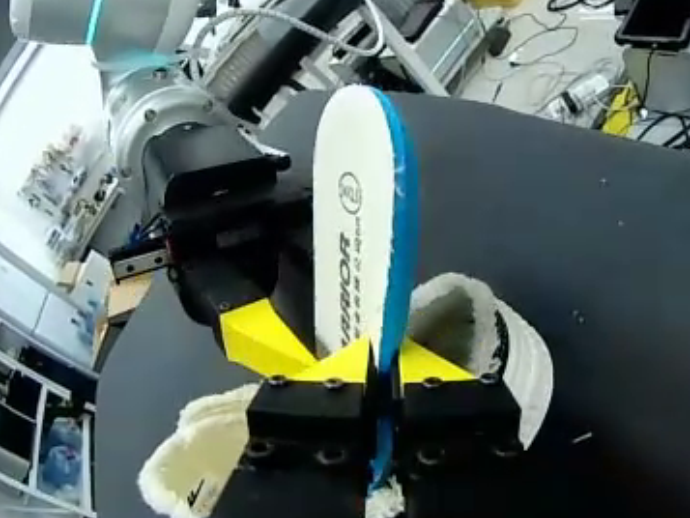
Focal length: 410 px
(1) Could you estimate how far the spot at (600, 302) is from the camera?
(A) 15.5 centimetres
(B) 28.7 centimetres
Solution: A
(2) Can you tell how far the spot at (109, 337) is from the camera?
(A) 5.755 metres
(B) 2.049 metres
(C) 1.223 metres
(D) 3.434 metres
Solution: C
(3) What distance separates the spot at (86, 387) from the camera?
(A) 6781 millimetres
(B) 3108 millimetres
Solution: B
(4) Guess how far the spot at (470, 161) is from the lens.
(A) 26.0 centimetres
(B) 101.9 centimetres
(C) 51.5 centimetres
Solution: A
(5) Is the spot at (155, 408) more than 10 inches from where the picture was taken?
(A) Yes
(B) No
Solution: A
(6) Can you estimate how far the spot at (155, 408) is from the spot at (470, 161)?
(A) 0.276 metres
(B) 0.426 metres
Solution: B
